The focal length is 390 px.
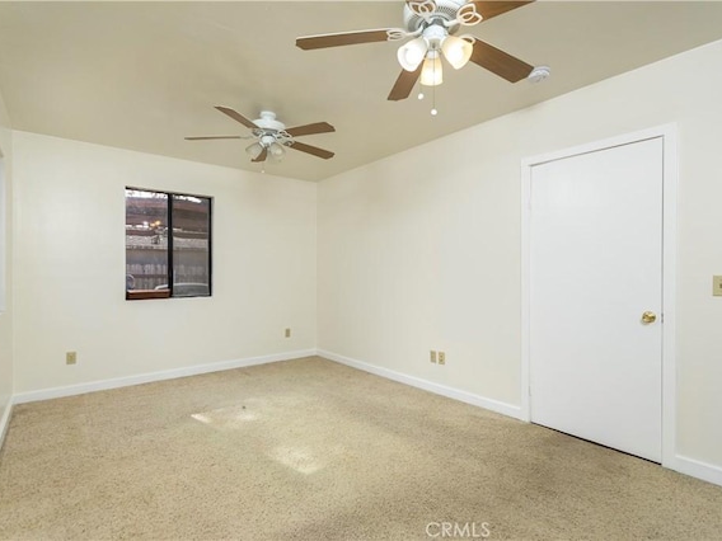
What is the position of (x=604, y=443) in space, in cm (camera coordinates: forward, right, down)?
(267, 168, 119)

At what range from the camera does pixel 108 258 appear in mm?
4080

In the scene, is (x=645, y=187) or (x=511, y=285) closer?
(x=645, y=187)

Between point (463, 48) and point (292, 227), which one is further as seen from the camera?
point (292, 227)

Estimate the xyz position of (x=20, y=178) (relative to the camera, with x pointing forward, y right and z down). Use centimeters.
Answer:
(364, -310, -84)

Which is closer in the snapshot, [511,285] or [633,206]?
[633,206]

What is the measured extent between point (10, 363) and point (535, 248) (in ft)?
15.0

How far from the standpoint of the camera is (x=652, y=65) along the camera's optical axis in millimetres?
2443

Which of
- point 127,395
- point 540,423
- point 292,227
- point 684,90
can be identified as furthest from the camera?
point 292,227

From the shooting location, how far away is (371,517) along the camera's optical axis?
75.9 inches

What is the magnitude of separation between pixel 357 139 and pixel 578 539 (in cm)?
338

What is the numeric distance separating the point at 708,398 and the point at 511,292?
137cm

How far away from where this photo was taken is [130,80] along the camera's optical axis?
2.68 m

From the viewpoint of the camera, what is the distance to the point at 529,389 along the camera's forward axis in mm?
3097

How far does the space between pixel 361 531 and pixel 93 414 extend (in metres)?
2.70

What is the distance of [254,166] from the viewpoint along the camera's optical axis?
15.9ft

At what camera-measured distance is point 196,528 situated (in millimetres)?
1850

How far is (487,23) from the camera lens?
205cm

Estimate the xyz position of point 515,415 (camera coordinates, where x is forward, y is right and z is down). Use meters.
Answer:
(3.16, 1.26, 1.18)

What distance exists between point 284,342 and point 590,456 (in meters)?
3.78

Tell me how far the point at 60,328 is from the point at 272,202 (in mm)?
2660

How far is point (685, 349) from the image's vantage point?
232 cm

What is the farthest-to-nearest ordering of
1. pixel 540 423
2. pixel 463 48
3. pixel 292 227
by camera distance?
pixel 292 227
pixel 540 423
pixel 463 48
